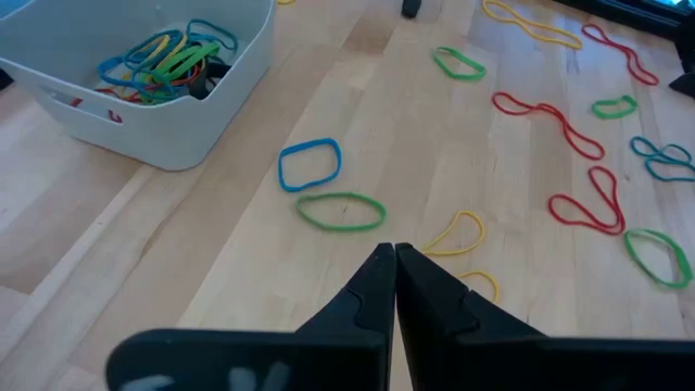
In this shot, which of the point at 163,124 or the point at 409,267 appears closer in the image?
the point at 409,267

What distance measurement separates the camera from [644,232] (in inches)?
13.25

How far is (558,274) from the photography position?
0.973ft

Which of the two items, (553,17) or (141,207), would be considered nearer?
(141,207)

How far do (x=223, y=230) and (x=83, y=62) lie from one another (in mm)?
198

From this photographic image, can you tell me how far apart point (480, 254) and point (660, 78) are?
440 mm

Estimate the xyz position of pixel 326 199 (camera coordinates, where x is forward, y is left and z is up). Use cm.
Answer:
(29.8, 2.1, 0.0)

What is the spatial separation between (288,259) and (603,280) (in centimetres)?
26.9

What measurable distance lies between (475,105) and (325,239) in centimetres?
24.0

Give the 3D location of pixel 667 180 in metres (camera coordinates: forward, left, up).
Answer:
(0.382, -0.347, 0.021)

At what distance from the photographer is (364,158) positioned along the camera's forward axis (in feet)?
1.075

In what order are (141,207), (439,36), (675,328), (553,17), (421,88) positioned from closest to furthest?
1. (141,207)
2. (675,328)
3. (421,88)
4. (439,36)
5. (553,17)

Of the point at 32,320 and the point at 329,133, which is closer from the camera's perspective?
the point at 32,320

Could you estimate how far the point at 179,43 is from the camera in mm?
318

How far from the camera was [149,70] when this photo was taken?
0.998ft

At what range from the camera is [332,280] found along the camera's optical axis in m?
0.261

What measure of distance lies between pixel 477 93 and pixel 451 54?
7.0cm

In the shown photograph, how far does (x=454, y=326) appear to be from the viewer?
60 millimetres

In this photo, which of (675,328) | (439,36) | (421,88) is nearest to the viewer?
(675,328)

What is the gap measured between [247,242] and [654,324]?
1.103ft

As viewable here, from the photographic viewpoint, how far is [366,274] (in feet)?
0.271

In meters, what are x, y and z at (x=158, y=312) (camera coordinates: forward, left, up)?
(0.231, 0.128, -0.074)

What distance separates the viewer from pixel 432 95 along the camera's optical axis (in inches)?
15.44
